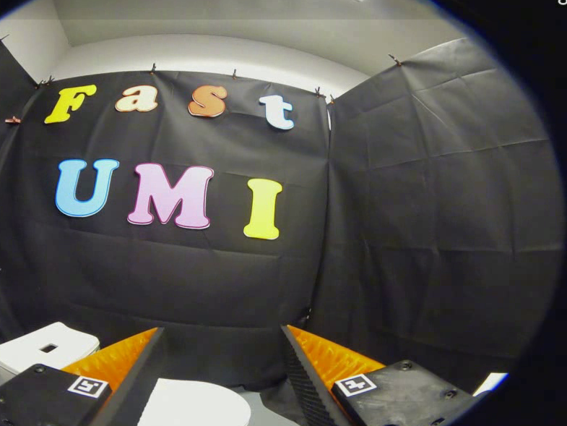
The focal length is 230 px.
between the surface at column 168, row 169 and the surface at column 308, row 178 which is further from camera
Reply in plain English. Comparing the surface at column 168, row 169 with the surface at column 308, row 178, the object at greater depth is the surface at column 308, row 178.
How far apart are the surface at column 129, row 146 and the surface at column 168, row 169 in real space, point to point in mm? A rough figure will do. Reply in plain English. A straight line from the surface at column 129, row 146 to the surface at column 168, row 169 would be 256 mm long.
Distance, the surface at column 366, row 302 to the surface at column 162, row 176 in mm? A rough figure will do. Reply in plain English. The 3D distance between the surface at column 366, row 302 and the surface at column 162, row 176 comes to 1125 mm.
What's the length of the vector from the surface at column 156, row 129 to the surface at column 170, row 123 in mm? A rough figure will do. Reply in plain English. The direct distance between the surface at column 156, row 129 and the surface at column 170, row 123 works out to 84 mm.
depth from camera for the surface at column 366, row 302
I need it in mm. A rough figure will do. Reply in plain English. From where the picture was taken, the surface at column 366, row 302 is about 902 mm away.
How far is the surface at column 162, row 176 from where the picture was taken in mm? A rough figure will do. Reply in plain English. The range from the camera to the surface at column 162, row 176 is 948 mm.
